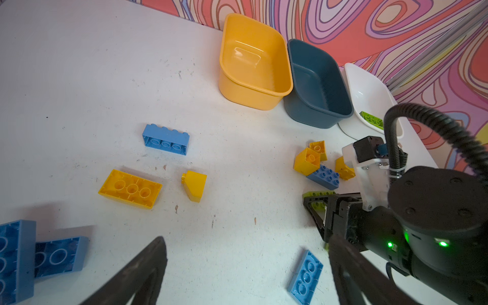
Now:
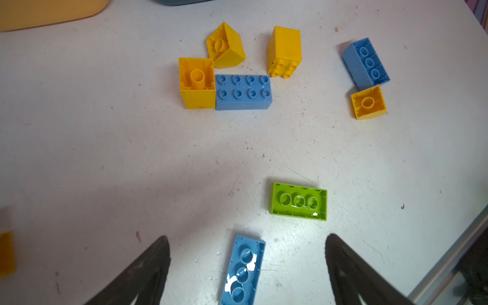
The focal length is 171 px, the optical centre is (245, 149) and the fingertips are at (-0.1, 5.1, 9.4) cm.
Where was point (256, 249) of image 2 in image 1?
[316, 266]
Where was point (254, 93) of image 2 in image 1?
[331, 178]
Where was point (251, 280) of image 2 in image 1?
[310, 285]
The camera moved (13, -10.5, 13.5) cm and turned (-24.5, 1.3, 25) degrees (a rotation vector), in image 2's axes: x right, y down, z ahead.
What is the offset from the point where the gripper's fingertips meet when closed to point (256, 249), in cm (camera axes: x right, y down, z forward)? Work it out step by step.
Same point in image 1: (316, 266)
Lens distortion: small
Without the rotation = (316, 266) rotated by (24.5, -1.3, -25) degrees = (325, 148)
Shift in y = 148 − 249 = -101 px
Pixels from centre = 148 − 149 = -1 px
Depth = (focal length × move down − pixels from centre × move ahead) / shift = (171 × (-10.5) − (-1) × 13.5) / (-101) = (-1795.5 − (-13.5)) / (-101) = -1782 / (-101) = 17.6 cm
Right of the camera ≈ 1.1 cm
Down from the camera ≈ 9.6 cm
From the fingertips = (right, down, depth) − fingertips = (1.1, 9.6, 17.6) − (-0.1, 5.1, 9.4) = (1.2, 4.5, 8.2) cm
Between the fingers? no
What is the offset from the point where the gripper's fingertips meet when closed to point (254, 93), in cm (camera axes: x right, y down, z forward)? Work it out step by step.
Same point in image 1: (331, 178)
Lens distortion: small
Without the rotation = (331, 178) rotated by (24.5, -1.3, -25) degrees = (320, 65)
Shift in x = 320 − 254 = 66 px
Pixels from centre = 320 − 245 = 75 px
Depth = (focal length × move right − pixels from centre × move ahead) / shift = (171 × 13 − 75 × 13.5) / 66 = (2223 − 1012.5) / 66 = 1210.5 / 66 = 18.3 cm
Right of the camera ≈ 1.0 cm
Down from the camera ≈ -5.6 cm
From the fingertips = (right, down, depth) − fingertips = (1.0, -5.6, 18.3) − (-0.1, 5.1, 9.4) = (1.1, -10.7, 8.9) cm
Between the fingers? no
